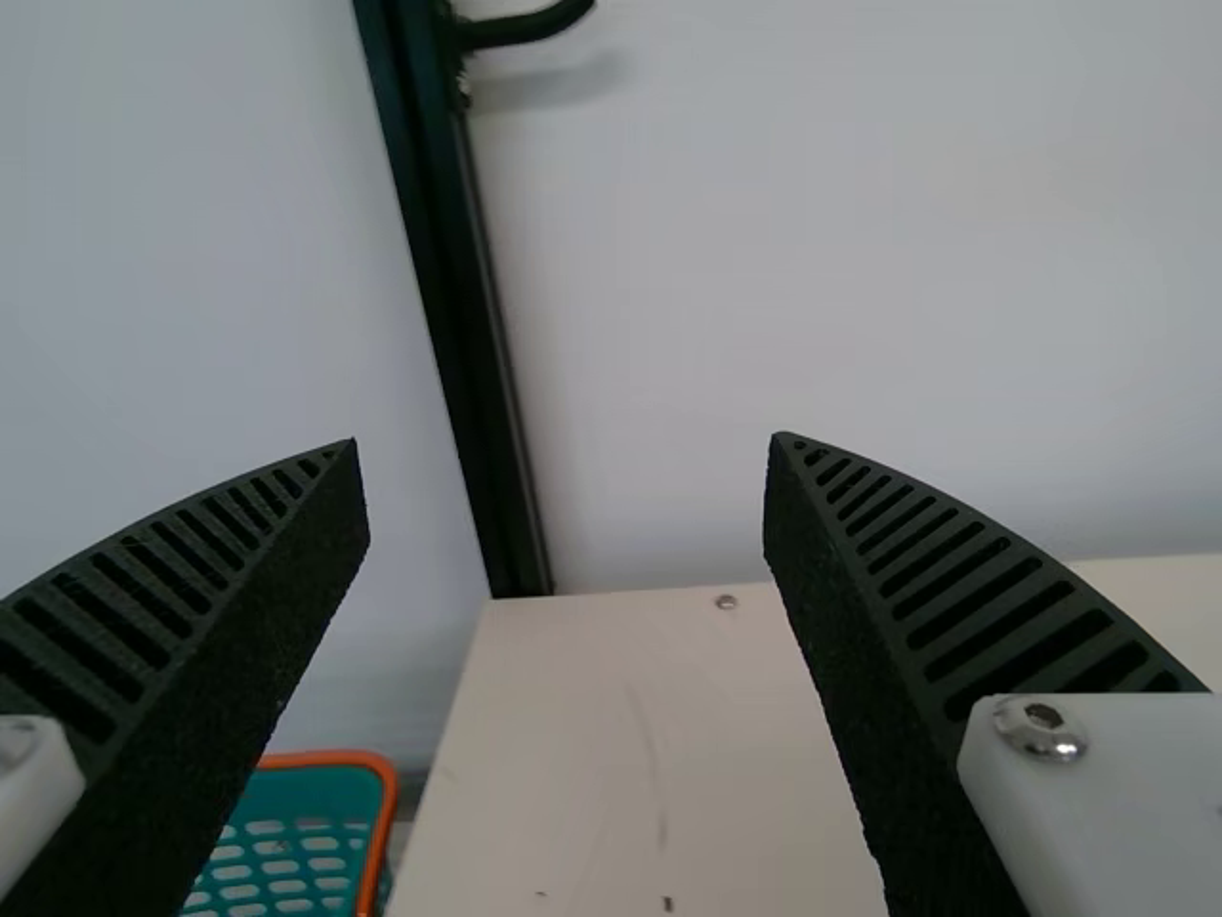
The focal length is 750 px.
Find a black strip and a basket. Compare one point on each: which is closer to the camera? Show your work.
Black strip: pixel (409, 37), depth ≈ 38.6 cm
Basket: pixel (302, 839), depth ≈ 50.4 cm
Depths: 38.6 < 50.4
Closer to the camera: black strip
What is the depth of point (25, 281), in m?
0.497
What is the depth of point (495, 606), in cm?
53.2
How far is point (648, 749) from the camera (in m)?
0.407
